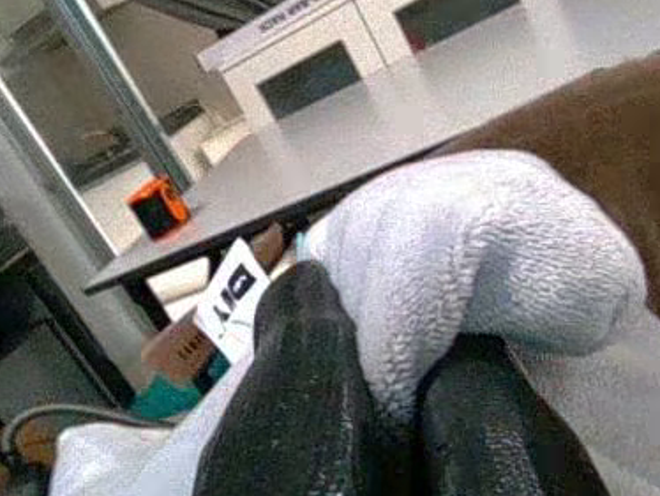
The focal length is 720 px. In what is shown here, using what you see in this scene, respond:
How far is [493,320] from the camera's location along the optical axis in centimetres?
7.4

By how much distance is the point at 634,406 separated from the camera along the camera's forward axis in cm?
10.3

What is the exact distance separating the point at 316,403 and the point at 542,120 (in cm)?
68.3

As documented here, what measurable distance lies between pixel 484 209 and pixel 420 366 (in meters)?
0.018

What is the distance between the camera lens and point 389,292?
2.84 inches

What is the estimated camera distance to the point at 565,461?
0.207ft

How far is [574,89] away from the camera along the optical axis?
27.68 inches

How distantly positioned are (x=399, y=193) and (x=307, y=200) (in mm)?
837

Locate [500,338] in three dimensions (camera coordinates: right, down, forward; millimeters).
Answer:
(18, 10, 76)

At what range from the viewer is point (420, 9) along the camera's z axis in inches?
54.27

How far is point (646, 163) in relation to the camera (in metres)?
0.625

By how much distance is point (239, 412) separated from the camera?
66 millimetres

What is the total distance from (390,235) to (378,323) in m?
0.011

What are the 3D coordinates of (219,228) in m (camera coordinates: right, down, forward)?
(-0.157, -0.027, 1.007)

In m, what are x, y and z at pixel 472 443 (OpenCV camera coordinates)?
(0.013, 0.017, 0.063)

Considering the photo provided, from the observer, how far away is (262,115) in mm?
1577
